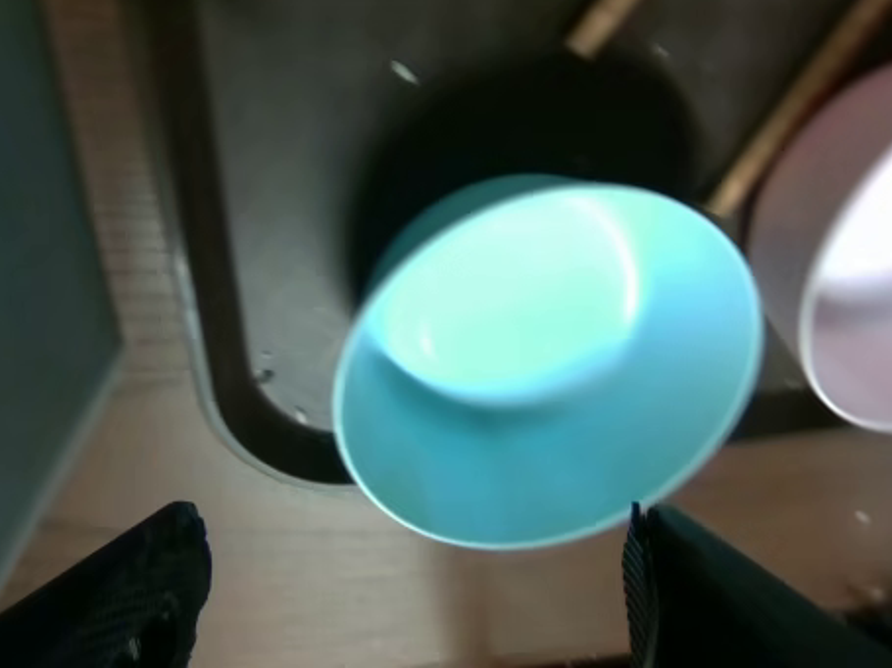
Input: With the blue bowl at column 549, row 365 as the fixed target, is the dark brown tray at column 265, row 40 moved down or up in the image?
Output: down
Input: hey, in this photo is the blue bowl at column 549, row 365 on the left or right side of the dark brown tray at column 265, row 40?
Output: right
